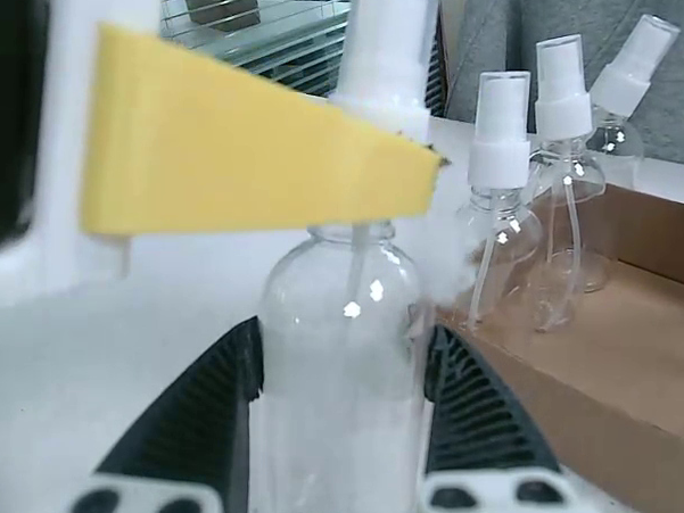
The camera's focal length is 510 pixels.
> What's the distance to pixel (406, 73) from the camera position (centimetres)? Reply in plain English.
Measured from the camera, pixel (406, 73) is 10.0 cm away.
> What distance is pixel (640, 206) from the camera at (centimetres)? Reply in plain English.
The depth at pixel (640, 206) is 28.3 cm.
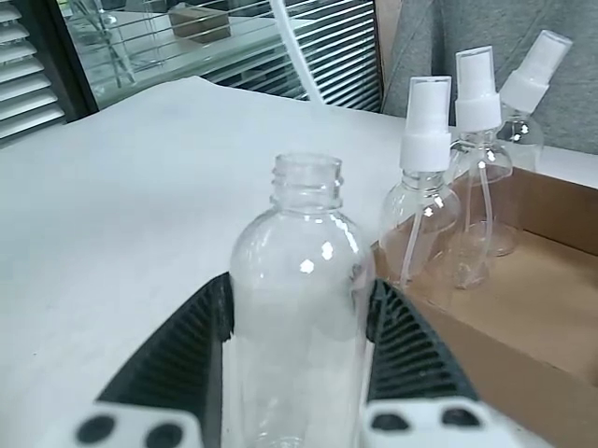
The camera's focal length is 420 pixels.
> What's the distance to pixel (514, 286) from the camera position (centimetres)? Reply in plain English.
Measured from the camera, pixel (514, 286) is 28.6 cm away.
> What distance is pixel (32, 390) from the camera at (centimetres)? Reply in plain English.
The depth at pixel (32, 390) is 25.6 cm.
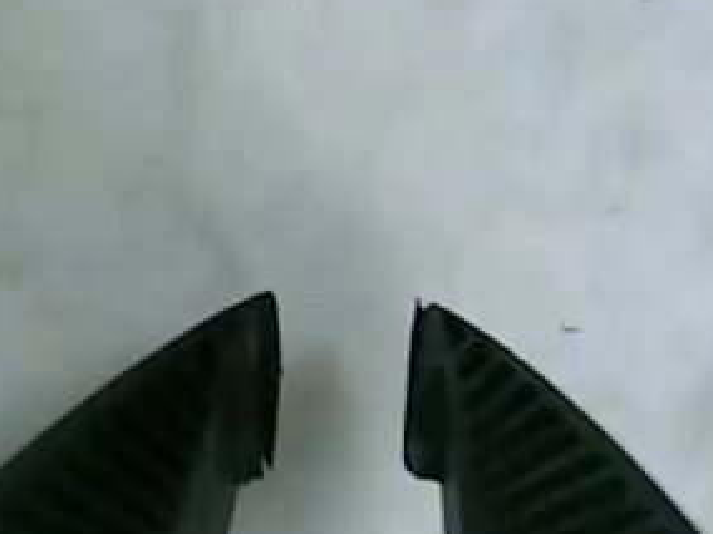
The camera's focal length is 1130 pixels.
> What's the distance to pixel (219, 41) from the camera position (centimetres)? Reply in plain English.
Measured from the camera, pixel (219, 41) is 14.9 cm away.
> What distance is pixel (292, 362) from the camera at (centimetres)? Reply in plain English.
The depth at pixel (292, 362) is 14.8 cm.
